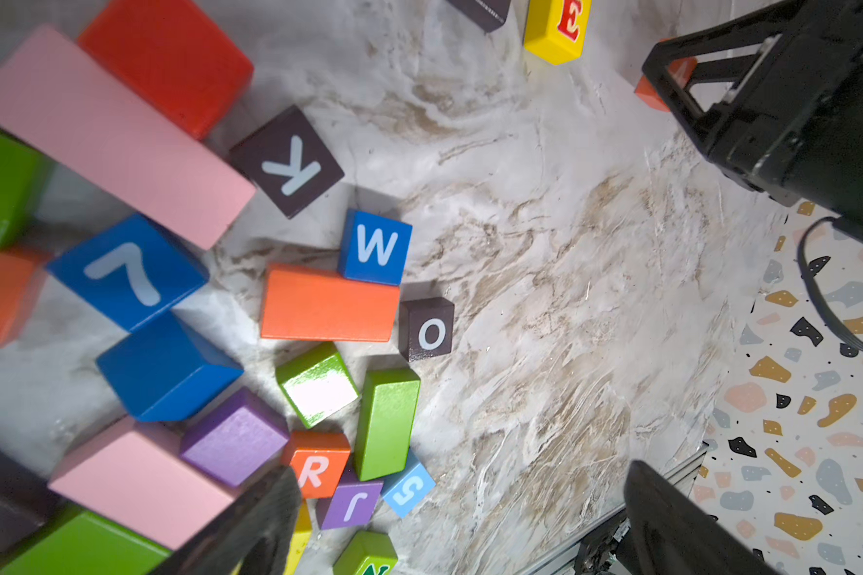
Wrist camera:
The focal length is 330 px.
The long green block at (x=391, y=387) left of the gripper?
Yep
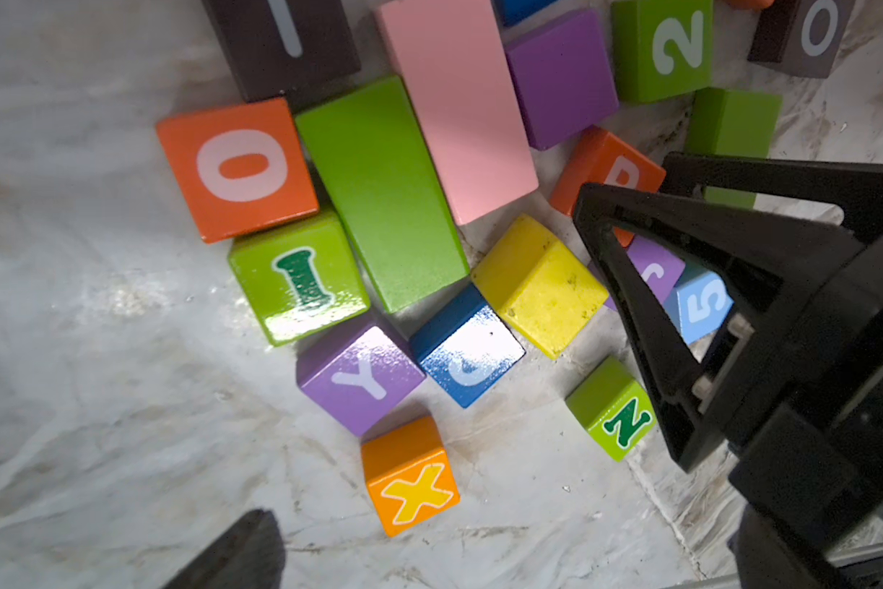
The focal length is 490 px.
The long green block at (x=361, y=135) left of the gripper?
Yep
